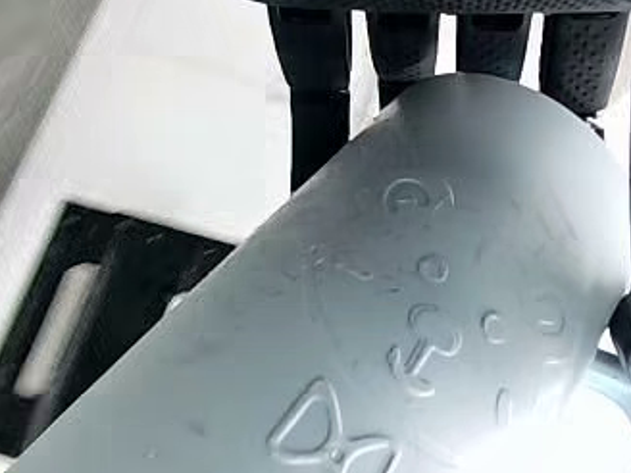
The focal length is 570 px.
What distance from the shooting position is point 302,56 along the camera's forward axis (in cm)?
12.2

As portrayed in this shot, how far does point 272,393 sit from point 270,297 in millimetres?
14

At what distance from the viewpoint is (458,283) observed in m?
0.081

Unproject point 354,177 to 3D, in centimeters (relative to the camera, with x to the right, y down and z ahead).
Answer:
(0.7, -1.0, 9.7)

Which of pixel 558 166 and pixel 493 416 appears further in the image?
pixel 558 166

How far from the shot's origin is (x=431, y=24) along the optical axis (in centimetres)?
11.4

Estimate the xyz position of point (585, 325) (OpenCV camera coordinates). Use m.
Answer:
(0.040, 0.014, 0.082)

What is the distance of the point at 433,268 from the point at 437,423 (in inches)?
0.84

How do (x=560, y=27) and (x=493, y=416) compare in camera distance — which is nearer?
(x=493, y=416)

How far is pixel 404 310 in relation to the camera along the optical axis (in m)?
0.079

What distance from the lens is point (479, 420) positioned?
0.240ft

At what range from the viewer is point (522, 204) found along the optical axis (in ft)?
0.293

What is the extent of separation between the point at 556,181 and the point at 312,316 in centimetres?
4.7

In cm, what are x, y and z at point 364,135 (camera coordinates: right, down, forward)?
(0.9, -1.9, 10.7)

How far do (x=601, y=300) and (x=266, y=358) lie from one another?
0.167 feet

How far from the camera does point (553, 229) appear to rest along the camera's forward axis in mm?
87

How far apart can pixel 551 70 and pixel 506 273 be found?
54 mm

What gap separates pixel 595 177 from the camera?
0.310 ft

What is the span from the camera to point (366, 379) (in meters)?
0.074

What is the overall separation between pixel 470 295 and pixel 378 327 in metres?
0.014
